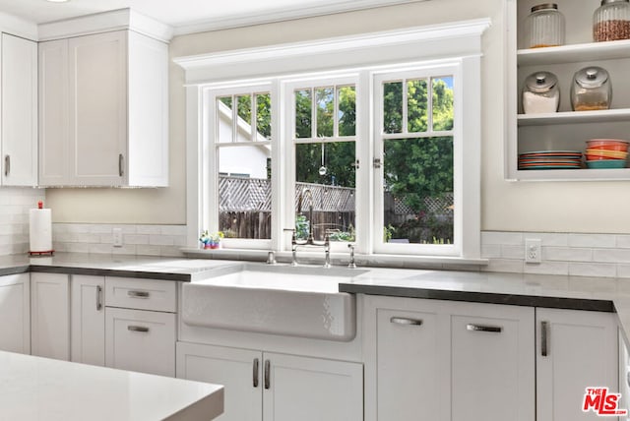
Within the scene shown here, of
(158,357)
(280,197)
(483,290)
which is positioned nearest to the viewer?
(483,290)

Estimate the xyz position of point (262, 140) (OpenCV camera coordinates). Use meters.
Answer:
(-0.33, -0.45, 3.44)

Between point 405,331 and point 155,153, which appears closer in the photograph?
point 405,331

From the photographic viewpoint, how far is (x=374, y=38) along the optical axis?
300 centimetres

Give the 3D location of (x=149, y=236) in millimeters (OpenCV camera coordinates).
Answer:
(-1122, 176, 3678)

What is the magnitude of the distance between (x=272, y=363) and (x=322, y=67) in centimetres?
169

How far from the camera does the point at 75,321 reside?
3053mm

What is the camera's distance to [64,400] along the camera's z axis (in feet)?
3.05

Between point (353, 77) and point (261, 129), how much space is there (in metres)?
0.69

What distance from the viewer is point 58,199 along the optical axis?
397cm

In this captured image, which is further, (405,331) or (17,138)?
(17,138)

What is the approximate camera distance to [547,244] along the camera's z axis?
2.71 meters

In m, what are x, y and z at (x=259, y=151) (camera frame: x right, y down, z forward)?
(-0.35, -0.37, 3.47)

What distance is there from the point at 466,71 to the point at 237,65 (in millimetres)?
1388

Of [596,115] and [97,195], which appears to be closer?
[596,115]

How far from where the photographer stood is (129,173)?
331 centimetres

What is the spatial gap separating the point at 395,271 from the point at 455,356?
0.66 m

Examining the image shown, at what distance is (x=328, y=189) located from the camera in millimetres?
3250

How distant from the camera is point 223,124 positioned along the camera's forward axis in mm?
3572

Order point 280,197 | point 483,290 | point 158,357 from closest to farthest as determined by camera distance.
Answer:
1. point 483,290
2. point 158,357
3. point 280,197

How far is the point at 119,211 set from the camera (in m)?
3.77

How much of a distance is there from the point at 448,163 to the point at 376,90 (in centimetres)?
59

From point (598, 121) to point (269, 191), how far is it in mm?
1863
